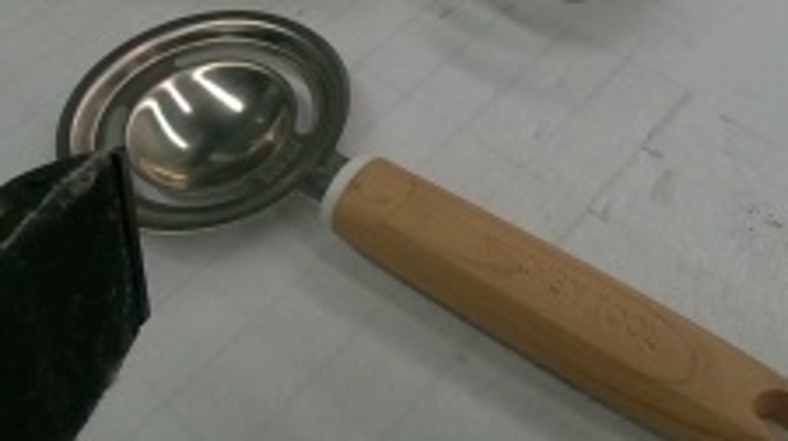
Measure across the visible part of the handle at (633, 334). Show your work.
Real size ≈ 2.0 cm
Edges: (598, 396), (652, 301)
Apparent size = sqrt((652 - 598)^2 + (396 - 301)^2) = 109 px
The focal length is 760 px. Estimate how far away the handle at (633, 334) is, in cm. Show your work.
Distance = focal length * real size / apparent size = 760 * 2.0 / 109 = 13.9 cm
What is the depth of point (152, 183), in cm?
17.6
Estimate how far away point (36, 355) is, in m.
0.069
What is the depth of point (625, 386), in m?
0.136
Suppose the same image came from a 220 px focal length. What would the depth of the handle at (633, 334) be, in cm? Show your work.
Distance = focal length * real size / apparent size = 220 * 2.0 / 109 = 4.0 cm
